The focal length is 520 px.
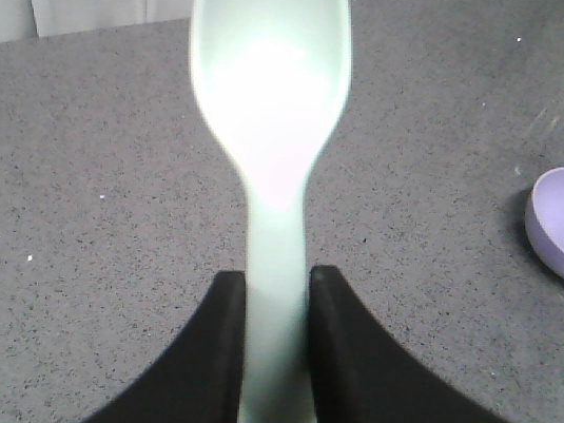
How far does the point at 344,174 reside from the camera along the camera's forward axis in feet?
1.87

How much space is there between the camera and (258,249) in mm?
113

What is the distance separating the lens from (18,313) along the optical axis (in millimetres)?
428

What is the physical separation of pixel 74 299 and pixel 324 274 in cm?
38.0

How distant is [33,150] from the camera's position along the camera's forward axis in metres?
0.52

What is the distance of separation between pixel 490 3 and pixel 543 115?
259 millimetres

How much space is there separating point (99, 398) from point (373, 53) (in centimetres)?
54.0

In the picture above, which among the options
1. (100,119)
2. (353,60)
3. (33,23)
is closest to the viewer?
(100,119)

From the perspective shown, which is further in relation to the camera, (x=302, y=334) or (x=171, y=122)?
(x=171, y=122)

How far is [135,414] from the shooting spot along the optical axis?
0.222 feet

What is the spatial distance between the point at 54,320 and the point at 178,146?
21.6 cm

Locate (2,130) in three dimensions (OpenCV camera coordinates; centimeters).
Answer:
(-28.8, -8.4, 53.4)

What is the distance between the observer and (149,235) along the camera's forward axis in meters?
0.49

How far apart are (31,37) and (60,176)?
8.82 inches

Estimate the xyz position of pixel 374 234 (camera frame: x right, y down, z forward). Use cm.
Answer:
(9.3, 2.3, 53.0)

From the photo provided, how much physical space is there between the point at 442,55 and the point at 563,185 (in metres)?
0.28

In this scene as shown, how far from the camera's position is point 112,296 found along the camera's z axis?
0.45 meters

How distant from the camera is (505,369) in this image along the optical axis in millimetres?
465

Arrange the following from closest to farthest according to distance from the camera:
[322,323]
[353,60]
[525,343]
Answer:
1. [322,323]
2. [525,343]
3. [353,60]

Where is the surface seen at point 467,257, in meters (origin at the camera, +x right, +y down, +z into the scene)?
(0.184, 0.045, 0.528)

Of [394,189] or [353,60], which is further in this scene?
[353,60]

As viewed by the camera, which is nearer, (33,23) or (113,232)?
(113,232)

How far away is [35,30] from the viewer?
2.020 feet
